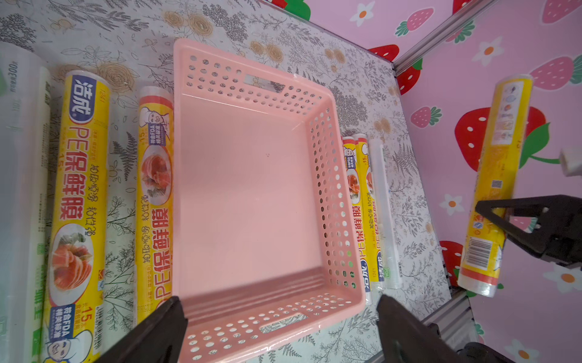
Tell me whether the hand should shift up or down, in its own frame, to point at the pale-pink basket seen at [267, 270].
down

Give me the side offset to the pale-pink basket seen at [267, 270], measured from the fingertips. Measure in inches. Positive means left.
1.0

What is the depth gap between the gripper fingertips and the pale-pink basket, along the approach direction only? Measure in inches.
6.4

